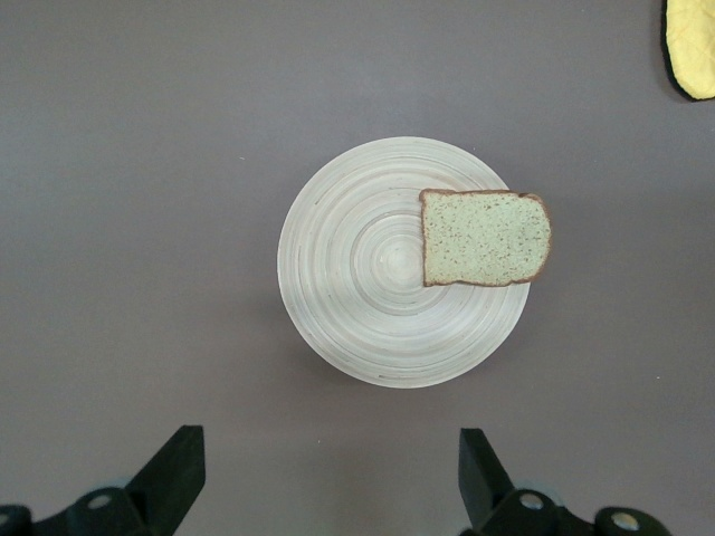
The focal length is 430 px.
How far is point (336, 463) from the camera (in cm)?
58.7
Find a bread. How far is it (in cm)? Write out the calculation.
Pixel: (487, 237)
Edges: (424, 237), (550, 239)
Apparent size = sqrt((550 - 424)^2 + (239 - 237)^2) = 126 px
True size ≈ 13.7 cm
Distance from the camera = focal length * true size / apparent size = 430 * 13.7 / 126 = 46.8 cm
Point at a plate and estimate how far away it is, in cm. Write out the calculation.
Pixel: (355, 298)
Edges: (371, 141), (427, 385)
Apparent size = sqrt((427 - 371)^2 + (385 - 141)^2) = 250 px
True size ≈ 29.8 cm
Distance from the camera = focal length * true size / apparent size = 430 * 29.8 / 250 = 51.3 cm
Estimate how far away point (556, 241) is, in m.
0.53
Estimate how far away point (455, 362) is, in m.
0.53
